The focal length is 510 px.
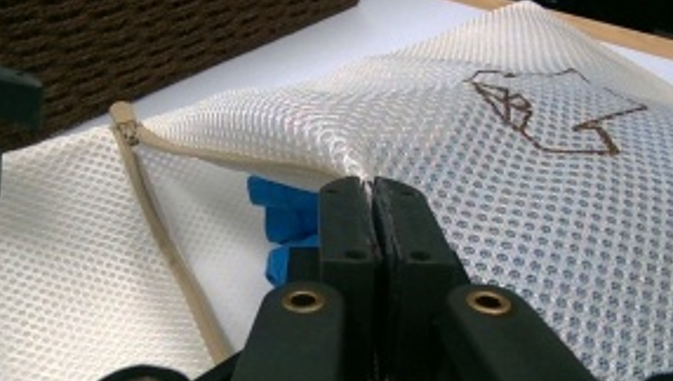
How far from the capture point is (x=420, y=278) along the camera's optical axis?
0.078m

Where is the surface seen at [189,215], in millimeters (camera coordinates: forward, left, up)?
(233, 67, -11)

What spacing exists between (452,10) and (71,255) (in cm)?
38.3

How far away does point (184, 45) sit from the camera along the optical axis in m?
0.374

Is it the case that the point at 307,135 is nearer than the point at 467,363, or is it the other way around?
the point at 467,363

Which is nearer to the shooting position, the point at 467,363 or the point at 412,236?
the point at 467,363

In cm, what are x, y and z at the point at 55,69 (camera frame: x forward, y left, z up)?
(31.5, 17.6, 7.6)

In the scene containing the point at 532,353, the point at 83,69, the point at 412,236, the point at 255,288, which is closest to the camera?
the point at 532,353

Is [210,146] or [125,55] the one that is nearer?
[210,146]

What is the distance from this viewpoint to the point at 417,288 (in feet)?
0.258

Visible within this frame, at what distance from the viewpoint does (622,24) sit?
1.472m

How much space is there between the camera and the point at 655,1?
137.9cm

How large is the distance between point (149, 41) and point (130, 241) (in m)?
0.181

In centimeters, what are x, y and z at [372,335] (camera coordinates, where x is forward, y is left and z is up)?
(8.3, -0.6, -2.4)

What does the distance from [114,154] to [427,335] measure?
0.638ft

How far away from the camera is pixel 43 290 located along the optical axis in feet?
0.696

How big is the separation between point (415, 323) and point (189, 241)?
0.569 ft

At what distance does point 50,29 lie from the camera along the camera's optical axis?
11.97 inches

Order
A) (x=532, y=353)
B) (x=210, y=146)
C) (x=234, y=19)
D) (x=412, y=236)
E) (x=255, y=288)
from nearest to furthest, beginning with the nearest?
(x=532, y=353), (x=412, y=236), (x=210, y=146), (x=255, y=288), (x=234, y=19)

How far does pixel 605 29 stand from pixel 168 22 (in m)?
0.359

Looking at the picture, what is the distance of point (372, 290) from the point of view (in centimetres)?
8.0

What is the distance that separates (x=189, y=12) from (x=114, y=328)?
0.804 ft

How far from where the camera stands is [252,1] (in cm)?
40.0
